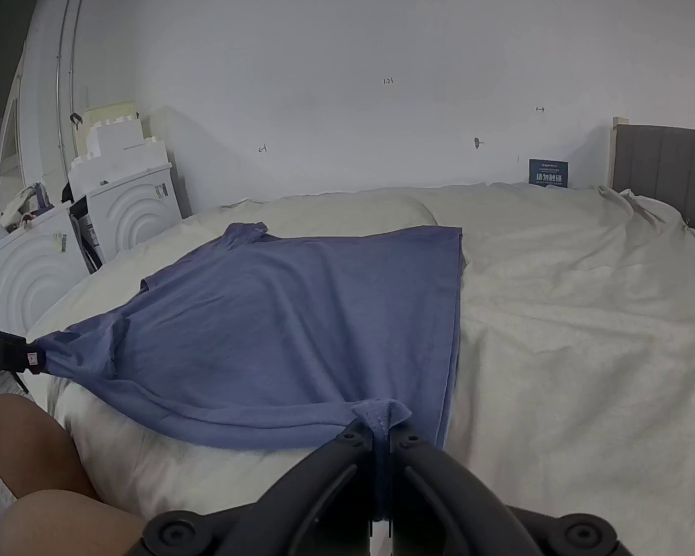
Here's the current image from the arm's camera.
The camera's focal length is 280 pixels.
Is the spot at pixel <524, 495> farther from the camera than the spot at pixel <623, 255>, or is it the other way around?
=> Probably the spot at pixel <623, 255>.
Is it the case that the spot at pixel <269, 164> is closer to the camera than the spot at pixel <378, 151>?
=> no
What's the range from the camera to the spot at pixel <415, 111>? Give it in m. Roughly is fine.
=> Its depth is about 1.01 metres.
Tell me: the spot at pixel <471, 72> or the spot at pixel <456, 475>, which is nearer the camera?
=> It looks like the spot at pixel <456, 475> is nearer.
